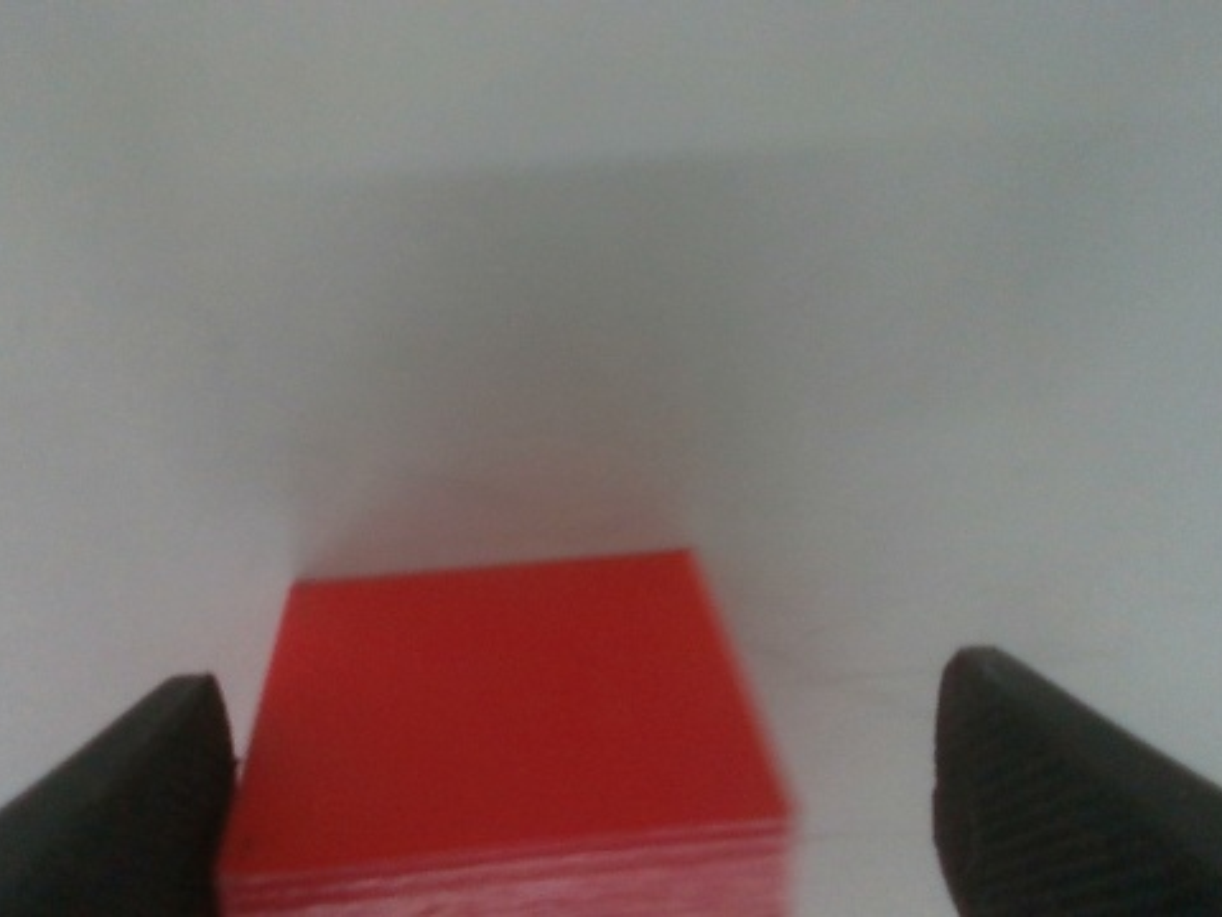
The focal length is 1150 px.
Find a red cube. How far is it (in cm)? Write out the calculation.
Pixel: (505, 765)
Endpoints: (253, 740), (760, 732)
Size in the image = √((760 − 253)² + (740 − 732)²) = 507 px
Actual size ≈ 5.0 cm
Depth = focal length × actual size / size in the image = 1150 × 5.0 / 507 = 11.3 cm
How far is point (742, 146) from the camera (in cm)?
12.7
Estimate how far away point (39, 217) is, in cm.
11.7
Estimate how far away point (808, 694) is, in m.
0.153
